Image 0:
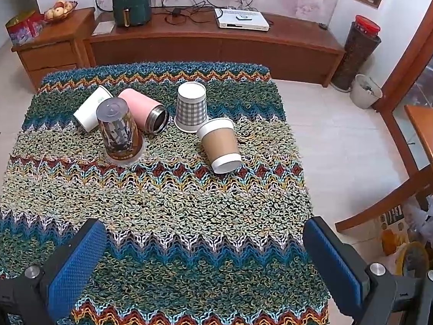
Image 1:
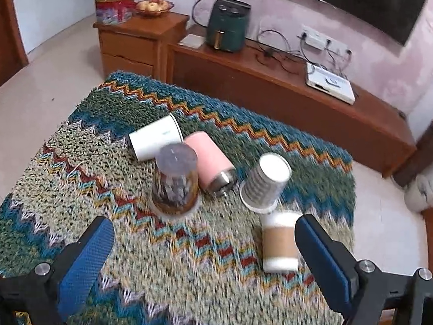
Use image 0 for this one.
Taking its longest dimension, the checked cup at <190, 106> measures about 102 mm.
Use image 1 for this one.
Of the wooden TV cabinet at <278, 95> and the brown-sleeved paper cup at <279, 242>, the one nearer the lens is the brown-sleeved paper cup.
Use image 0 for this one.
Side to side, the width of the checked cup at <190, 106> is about 59 mm.
